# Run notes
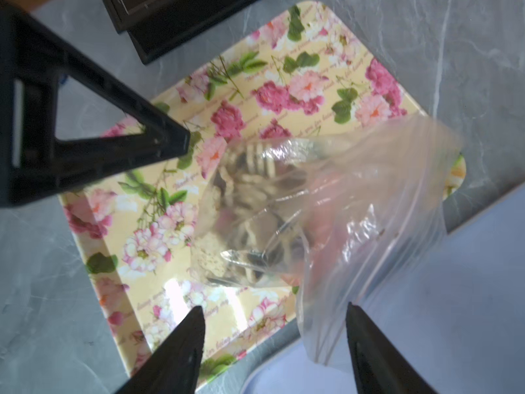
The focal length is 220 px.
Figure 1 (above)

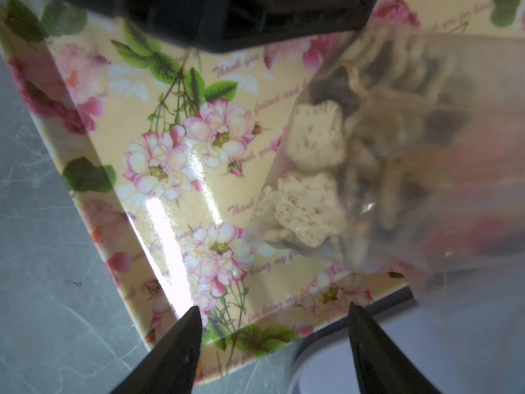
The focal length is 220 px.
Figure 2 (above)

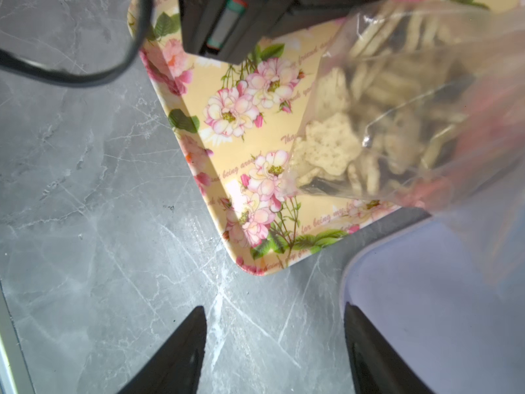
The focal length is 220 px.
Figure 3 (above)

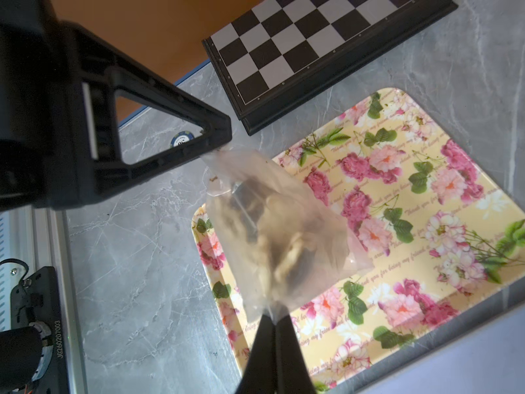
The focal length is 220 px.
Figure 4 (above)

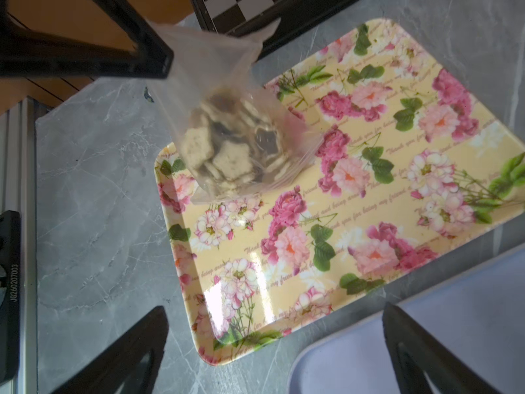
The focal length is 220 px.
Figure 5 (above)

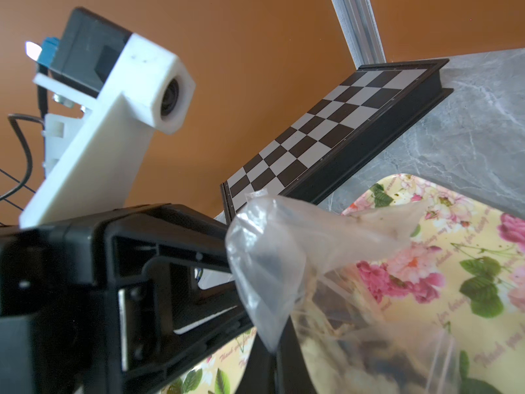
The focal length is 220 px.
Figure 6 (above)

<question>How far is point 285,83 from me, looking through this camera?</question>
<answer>Measured from the camera, point 285,83 is 0.433 m away.</answer>
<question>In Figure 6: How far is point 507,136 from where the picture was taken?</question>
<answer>The camera sees point 507,136 at a depth of 0.177 m.</answer>
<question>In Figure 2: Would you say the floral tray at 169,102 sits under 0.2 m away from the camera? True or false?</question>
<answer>true</answer>
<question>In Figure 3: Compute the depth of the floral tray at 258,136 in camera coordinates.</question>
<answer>The distance between the lens and the floral tray at 258,136 is 0.157 m.</answer>
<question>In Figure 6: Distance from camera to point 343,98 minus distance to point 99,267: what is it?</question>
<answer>The depth gap between point 99,267 and the farther point 343,98 is 0.247 m.</answer>
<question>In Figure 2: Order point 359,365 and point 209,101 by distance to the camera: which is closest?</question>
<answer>Of point 209,101 and point 359,365, the one nearer the lens is point 359,365.</answer>
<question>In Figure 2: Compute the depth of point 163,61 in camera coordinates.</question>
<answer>Looking through the camera, point 163,61 is about 0.119 m away.</answer>
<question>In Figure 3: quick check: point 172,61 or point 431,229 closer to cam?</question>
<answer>Of point 172,61 and point 431,229, the lower depth value goes to point 431,229.</answer>
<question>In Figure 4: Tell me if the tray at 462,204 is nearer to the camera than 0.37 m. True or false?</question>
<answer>true</answer>
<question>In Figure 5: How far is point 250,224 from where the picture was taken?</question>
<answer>The estimated depth of point 250,224 from the camera is 0.215 m.</answer>
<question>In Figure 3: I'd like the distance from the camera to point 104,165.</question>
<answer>The distance between the lens and point 104,165 is 0.185 m.</answer>
